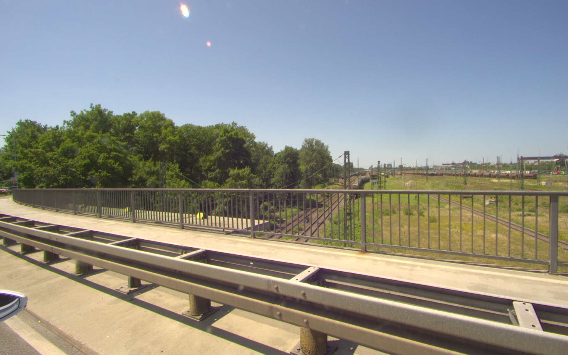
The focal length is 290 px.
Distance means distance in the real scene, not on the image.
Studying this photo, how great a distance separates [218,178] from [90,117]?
28093mm

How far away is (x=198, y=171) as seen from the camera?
6823 centimetres

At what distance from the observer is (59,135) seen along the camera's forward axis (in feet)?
140

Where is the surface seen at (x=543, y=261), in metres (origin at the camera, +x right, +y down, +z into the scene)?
(26.16, 7.61, 29.34)

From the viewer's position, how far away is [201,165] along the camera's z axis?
2724 inches

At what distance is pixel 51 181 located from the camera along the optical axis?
133ft

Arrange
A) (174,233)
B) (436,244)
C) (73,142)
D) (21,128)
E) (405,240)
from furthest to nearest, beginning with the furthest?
(21,128), (73,142), (405,240), (436,244), (174,233)

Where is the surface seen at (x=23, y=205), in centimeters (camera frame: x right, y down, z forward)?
(-1536, 129, 1710)

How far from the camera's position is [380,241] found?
37.1 m

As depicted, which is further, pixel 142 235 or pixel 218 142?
pixel 218 142

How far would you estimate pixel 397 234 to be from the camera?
43173 mm

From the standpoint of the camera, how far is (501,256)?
31.4 metres

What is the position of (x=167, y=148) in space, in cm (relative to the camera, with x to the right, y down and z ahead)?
(-2469, -709, 6145)

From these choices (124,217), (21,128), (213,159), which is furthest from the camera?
(213,159)

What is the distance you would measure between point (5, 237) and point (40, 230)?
2709 millimetres

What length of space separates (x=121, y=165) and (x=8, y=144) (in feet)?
53.0

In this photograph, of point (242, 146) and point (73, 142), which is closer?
point (73, 142)

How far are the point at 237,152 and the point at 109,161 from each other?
1300 inches

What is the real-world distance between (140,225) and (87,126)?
61.7 meters

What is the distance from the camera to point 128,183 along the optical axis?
50086mm

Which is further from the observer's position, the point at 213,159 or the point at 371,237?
the point at 213,159

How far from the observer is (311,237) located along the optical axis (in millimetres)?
44516

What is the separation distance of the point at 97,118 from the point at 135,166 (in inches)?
820
